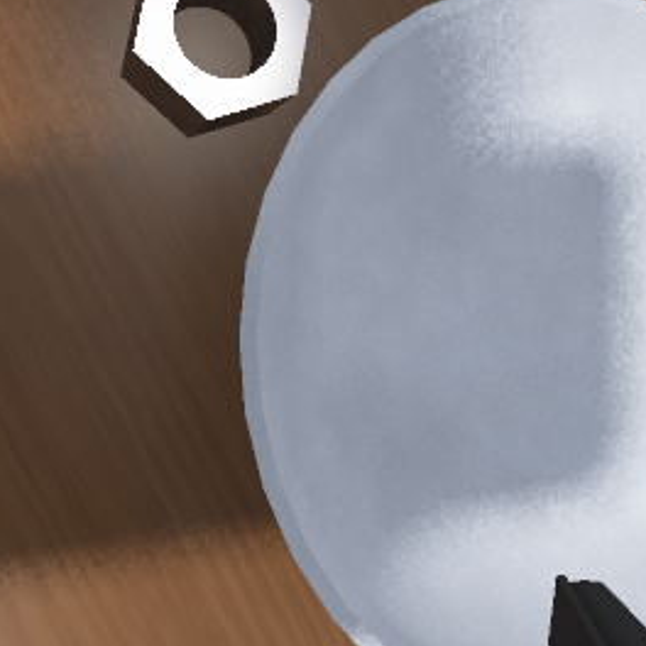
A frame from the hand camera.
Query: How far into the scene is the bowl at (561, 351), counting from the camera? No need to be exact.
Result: 192 mm
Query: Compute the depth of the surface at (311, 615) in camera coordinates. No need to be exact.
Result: 174 mm
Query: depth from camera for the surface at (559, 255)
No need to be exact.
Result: 192 mm
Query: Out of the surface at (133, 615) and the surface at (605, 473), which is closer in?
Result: The surface at (133, 615)
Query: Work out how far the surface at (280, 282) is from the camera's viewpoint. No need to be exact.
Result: 152 mm
